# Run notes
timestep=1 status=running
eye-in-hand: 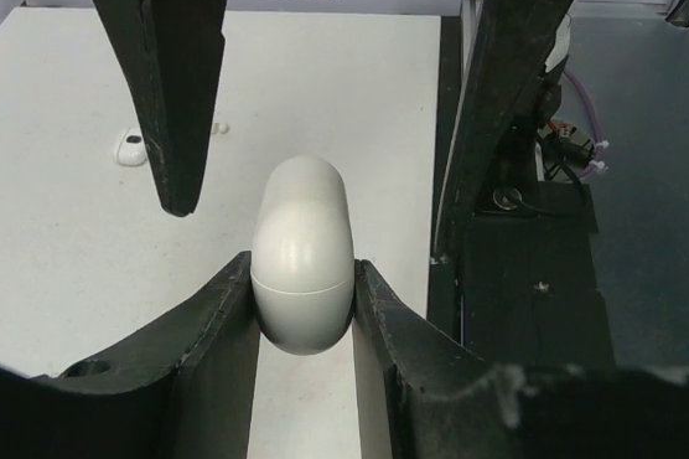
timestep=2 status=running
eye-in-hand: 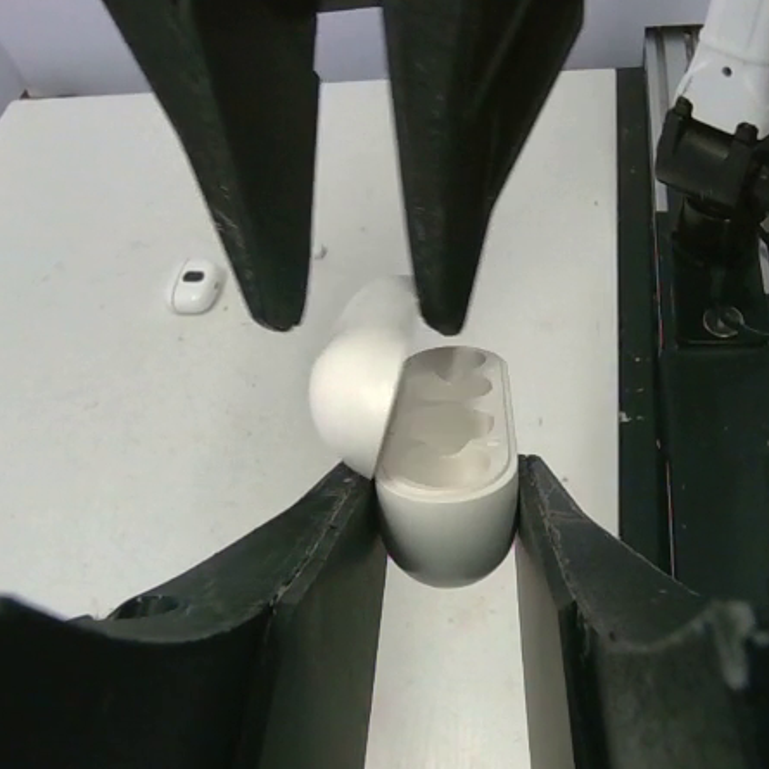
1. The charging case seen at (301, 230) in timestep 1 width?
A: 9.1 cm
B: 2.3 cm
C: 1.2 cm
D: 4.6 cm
B
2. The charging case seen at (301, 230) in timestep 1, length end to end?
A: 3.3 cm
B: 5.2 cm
B
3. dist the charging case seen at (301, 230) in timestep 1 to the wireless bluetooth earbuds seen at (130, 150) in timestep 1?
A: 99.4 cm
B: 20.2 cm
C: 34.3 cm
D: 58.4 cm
D
